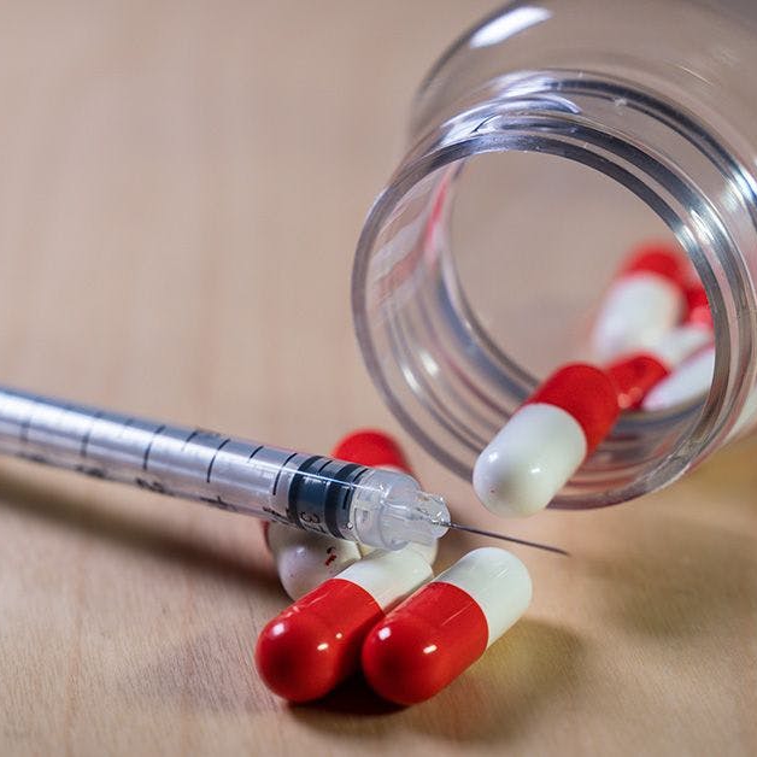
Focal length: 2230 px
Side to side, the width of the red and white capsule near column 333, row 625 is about 6 mm.
